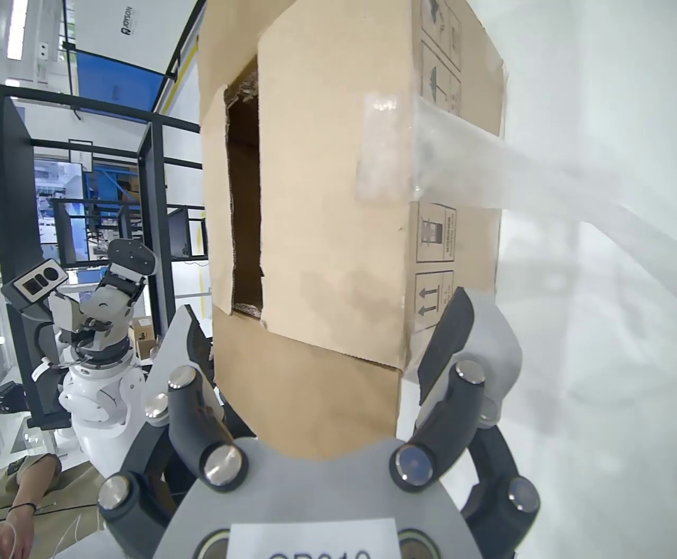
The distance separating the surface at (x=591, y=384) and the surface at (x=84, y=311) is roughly 49.4 cm.
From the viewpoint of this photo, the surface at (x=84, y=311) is 27.1 cm away.
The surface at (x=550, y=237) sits 20.5 cm from the camera.
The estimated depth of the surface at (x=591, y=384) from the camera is 18.9 cm.
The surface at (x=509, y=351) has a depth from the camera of 7.0 cm.
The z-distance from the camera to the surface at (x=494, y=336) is 7.1 cm.
